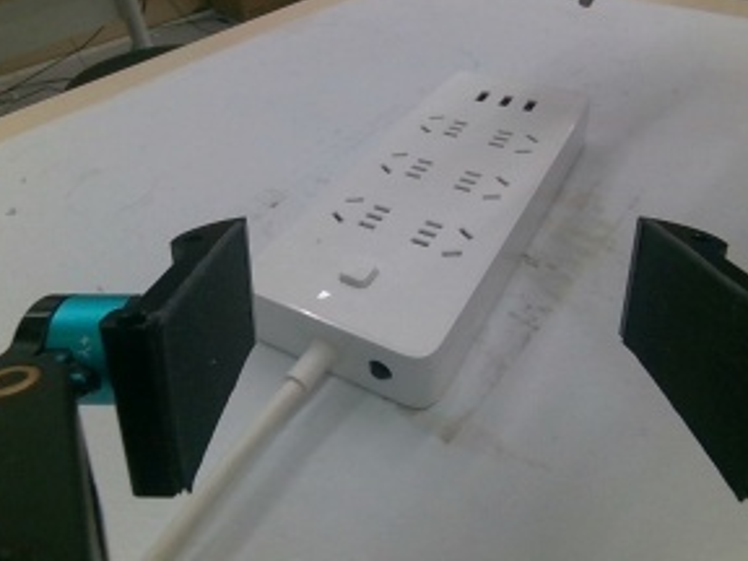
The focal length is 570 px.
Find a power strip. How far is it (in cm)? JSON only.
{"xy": [380, 279], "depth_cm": 21.5}
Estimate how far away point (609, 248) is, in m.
0.266
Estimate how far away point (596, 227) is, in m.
0.279
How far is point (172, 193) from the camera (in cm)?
32.0
